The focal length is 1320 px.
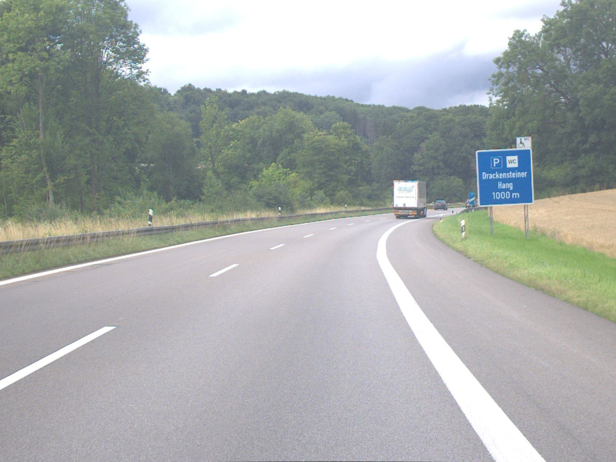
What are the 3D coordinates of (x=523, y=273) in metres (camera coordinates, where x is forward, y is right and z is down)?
(29.12, 4.77, 0.95)

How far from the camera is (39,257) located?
30485 millimetres

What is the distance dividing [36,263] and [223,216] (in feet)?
136

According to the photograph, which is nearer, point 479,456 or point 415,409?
point 479,456

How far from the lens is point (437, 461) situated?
8.11m

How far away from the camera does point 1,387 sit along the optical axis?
36.0 feet

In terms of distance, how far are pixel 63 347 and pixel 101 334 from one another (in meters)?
1.14

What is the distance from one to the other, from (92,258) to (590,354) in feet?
75.6

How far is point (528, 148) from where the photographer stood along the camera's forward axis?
7112 centimetres

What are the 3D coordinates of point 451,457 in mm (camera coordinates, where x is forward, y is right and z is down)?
(8135, 885, 1390)

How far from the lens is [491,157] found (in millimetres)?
71123

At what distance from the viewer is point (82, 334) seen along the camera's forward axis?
1568 centimetres

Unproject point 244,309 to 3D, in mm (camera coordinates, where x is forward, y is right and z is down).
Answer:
(19468, -940, 1149)

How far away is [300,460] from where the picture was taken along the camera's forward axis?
26.3ft

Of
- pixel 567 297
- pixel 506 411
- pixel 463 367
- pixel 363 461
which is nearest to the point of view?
pixel 363 461

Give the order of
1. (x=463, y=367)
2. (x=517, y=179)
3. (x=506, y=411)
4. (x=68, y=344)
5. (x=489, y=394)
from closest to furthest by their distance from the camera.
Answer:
(x=506, y=411) < (x=489, y=394) < (x=463, y=367) < (x=68, y=344) < (x=517, y=179)

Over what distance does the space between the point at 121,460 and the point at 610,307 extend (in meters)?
12.7

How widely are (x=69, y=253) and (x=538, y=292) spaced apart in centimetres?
1425

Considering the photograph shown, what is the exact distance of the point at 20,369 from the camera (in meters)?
12.5

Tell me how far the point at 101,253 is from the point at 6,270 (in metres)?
9.40

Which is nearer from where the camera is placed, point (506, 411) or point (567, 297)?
point (506, 411)

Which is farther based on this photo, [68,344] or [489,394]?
[68,344]

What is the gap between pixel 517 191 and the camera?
71169 mm
